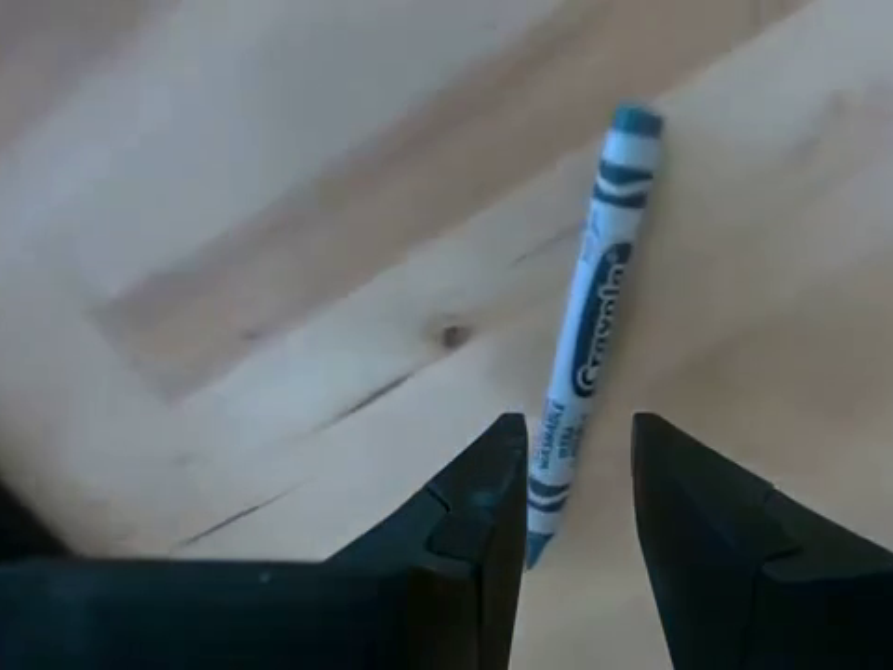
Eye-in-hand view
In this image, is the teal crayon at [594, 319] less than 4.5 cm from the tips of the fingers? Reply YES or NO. YES
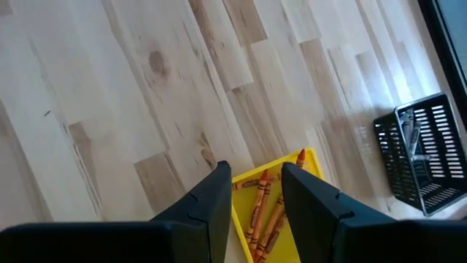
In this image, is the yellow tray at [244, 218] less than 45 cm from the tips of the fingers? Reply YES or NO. YES
